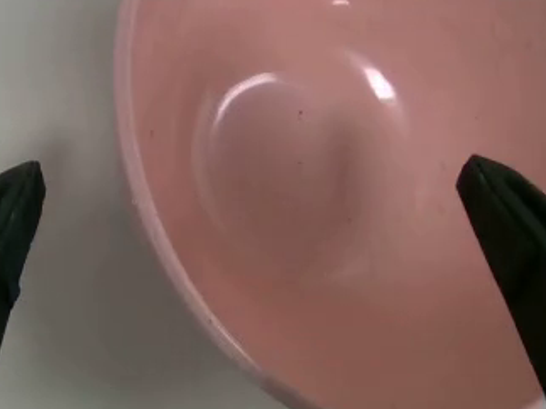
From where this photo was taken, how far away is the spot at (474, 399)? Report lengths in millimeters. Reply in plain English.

The depth is 143 millimeters.

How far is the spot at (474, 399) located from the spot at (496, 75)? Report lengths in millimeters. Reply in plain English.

105 millimeters or so.

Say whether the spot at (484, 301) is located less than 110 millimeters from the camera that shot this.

no

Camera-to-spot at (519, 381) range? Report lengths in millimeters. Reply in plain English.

About 146 millimeters from the camera.

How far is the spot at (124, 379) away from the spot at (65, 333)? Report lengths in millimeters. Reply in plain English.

About 24 millimeters apart.

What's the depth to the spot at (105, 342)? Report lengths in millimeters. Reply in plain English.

The depth is 172 millimeters.

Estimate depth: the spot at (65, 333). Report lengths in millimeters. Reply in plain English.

It's about 167 millimeters away.

